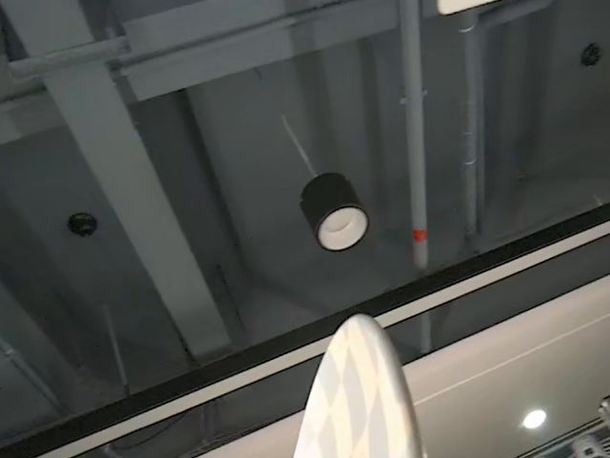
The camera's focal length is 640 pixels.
the spot at pixel (10, 129) depth: 6 ft
the spot at pixel (139, 21) depth estimate: 5 ft
deeper object, the spot at pixel (324, 408) vs the spot at pixel (59, 20): the spot at pixel (59, 20)
viewer distance to the spot at pixel (235, 15): 6 ft
sensor-to-spot at pixel (568, 431) distance: 3 ft
measured distance the spot at pixel (59, 20) to the spot at pixel (324, 408): 5 ft
measured depth of the spot at pixel (49, 9): 5 ft
